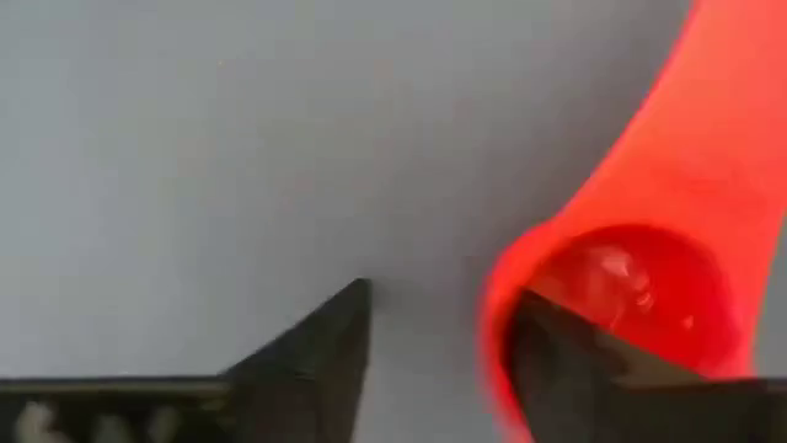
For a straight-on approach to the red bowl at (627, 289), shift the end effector 50 millimetres right and 4 millimetres up.
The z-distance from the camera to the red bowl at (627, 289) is 104 millimetres.
